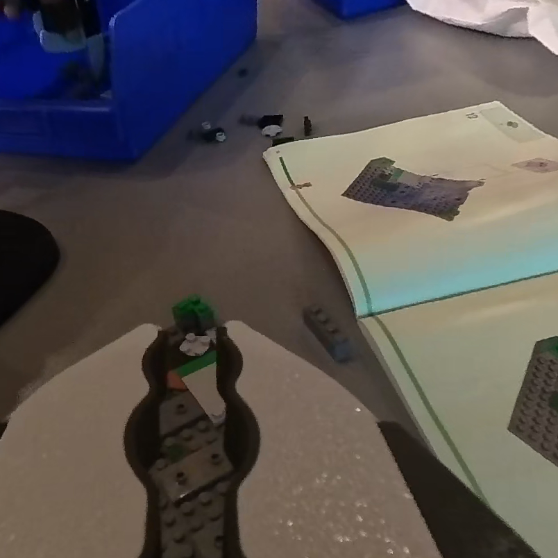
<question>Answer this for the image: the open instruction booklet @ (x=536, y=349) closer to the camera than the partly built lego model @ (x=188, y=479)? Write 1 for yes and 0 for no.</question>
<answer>0</answer>
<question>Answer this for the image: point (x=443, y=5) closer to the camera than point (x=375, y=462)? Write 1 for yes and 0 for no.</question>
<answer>0</answer>
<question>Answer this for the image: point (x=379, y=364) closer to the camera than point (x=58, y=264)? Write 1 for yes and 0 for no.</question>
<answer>1</answer>
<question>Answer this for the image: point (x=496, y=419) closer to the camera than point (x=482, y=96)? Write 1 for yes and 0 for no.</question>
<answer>1</answer>
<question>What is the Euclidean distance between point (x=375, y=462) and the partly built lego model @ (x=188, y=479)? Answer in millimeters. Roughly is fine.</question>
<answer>145 millimetres</answer>
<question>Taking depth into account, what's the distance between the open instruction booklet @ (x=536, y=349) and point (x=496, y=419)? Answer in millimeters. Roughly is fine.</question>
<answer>45 millimetres</answer>
